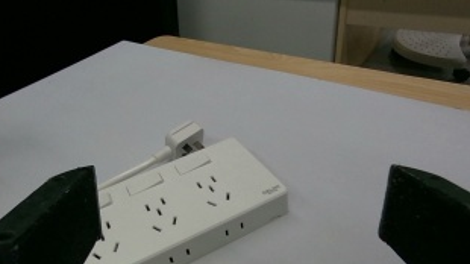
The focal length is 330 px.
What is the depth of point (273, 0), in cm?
142.7
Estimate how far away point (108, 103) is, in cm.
44.8
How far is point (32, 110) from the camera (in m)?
0.47
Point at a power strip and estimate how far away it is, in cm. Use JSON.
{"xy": [191, 205], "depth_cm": 24.6}
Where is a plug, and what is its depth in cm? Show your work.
Pixel: (185, 137)
Edges: (168, 145), (202, 132)
Size in the image = sqrt((202 - 168)**2 + (145 - 132)**2) = 36 px
Real size ~ 3.5 cm
Depth = focal length * real size / size in the image = 330 * 3.5 / 36 = 32.1 cm
